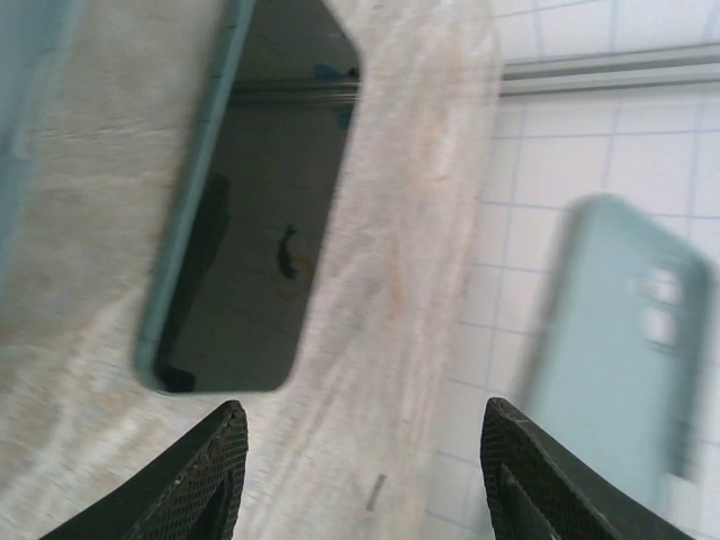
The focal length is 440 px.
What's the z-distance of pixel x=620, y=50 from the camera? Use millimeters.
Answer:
470 millimeters.
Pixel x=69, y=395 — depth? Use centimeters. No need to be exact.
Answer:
11 centimeters.
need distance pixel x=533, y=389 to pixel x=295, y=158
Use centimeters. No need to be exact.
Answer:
12 centimeters.
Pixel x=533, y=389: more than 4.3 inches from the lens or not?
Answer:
Yes.
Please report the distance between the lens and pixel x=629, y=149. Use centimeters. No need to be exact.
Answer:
48 centimeters.
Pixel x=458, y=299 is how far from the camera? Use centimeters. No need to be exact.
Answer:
43 centimeters.
